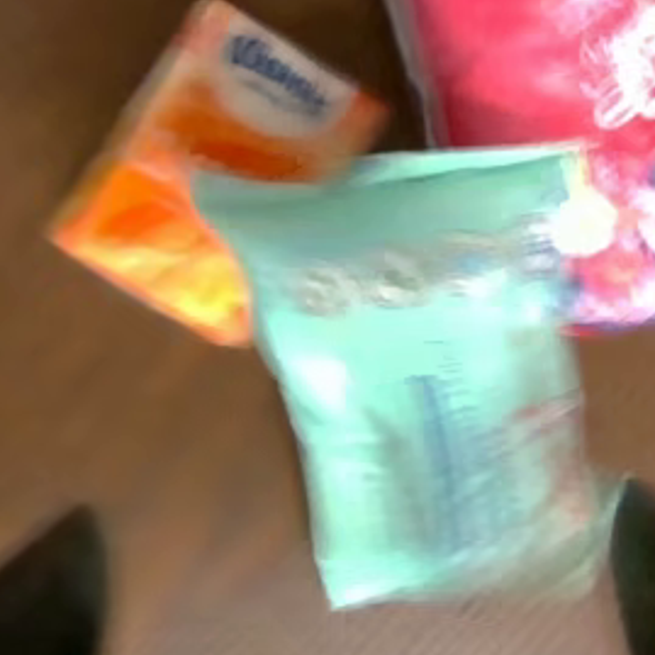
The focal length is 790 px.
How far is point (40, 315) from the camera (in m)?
0.219
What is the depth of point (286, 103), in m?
0.200
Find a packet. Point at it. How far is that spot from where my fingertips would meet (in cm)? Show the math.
Where the fingertips would meet: at (337, 564), depth ≈ 9.5 cm
Packet: at (239, 110), depth ≈ 19.8 cm
Forward = object depth - fingertip depth = 19.8 - 9.5 = 10.3 cm
Right of the fingertips ≈ -2.5 cm
Down from the fingertips ≈ -7.6 cm
Distance = sqrt(forward^2 + right^2 + down^2) = sqrt(10.3^2 + (-2.5)^2 + (-7.6)^2) = 13.0 cm
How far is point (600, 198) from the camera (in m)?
0.174
